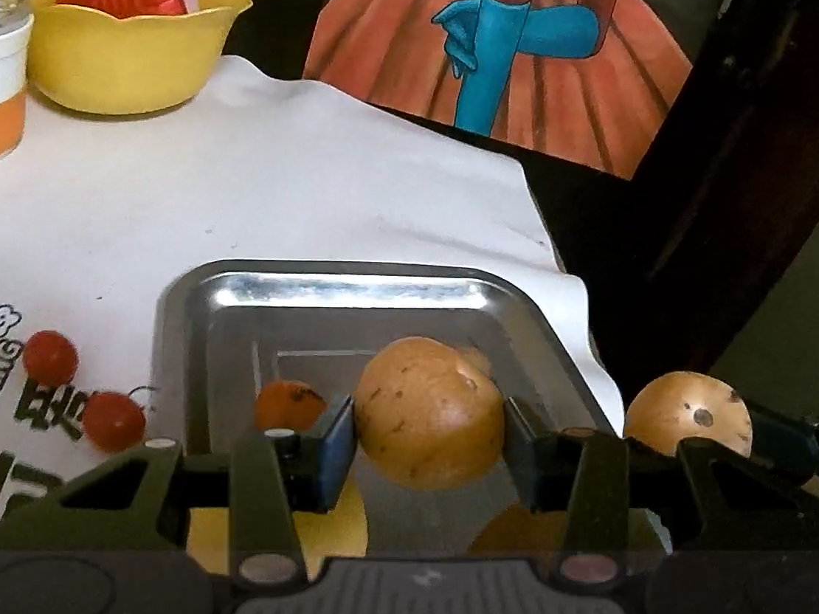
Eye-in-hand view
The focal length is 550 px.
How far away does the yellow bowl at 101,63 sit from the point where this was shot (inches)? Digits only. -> 12.3
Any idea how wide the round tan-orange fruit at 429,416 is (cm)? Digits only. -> 3.9
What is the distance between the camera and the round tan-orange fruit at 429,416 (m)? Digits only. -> 0.135
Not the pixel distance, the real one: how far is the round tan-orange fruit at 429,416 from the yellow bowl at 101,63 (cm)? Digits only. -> 34.2
